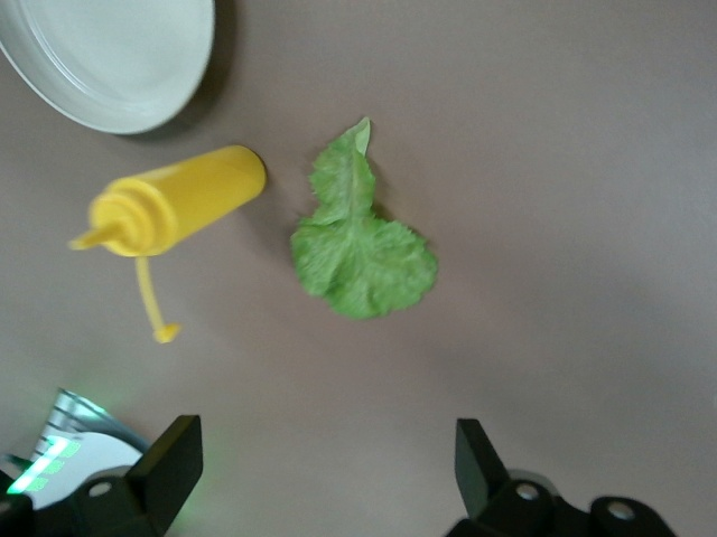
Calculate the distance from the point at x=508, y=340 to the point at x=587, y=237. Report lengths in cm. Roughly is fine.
11 cm.

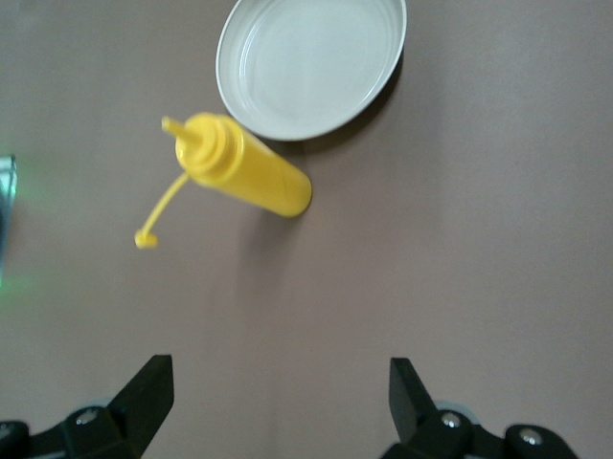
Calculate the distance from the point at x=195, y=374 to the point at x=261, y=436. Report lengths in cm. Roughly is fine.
9 cm.

